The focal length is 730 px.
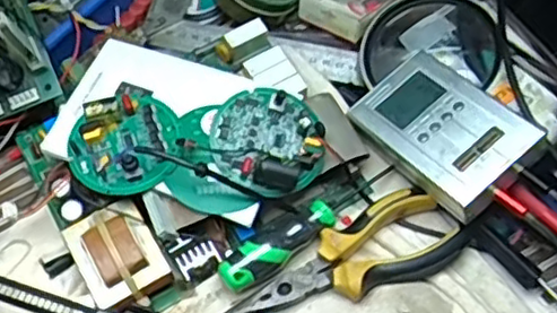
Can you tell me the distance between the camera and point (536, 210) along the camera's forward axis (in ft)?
1.530

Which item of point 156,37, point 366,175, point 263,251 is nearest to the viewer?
point 263,251

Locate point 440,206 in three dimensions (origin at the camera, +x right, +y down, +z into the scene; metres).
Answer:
(0.098, 0.030, 0.449)

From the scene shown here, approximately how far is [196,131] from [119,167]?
0.179 feet

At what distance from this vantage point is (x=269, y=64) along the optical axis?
1.623 ft

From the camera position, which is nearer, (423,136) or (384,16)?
(423,136)

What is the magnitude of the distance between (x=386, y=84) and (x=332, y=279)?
0.134 metres

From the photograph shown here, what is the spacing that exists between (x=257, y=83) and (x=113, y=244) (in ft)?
0.477

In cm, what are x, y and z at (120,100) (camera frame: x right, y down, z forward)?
(-10.0, -3.6, 45.8)

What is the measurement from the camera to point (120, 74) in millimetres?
476

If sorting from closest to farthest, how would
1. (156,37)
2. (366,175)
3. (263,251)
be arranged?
(263,251), (366,175), (156,37)

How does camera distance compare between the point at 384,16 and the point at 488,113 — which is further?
the point at 384,16

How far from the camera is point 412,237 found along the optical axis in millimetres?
466

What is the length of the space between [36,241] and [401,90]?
25.6 cm

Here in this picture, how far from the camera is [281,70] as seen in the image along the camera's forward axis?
494mm

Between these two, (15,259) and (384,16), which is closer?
(15,259)

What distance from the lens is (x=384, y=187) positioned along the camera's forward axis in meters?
0.485

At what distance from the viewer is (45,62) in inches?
18.67

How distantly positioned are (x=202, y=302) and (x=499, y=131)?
206mm

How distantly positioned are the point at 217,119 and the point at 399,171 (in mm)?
121

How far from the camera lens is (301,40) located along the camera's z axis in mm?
551

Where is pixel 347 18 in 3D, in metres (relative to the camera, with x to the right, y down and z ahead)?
(0.051, -0.102, 0.541)

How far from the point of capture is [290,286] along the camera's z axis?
17.28 inches
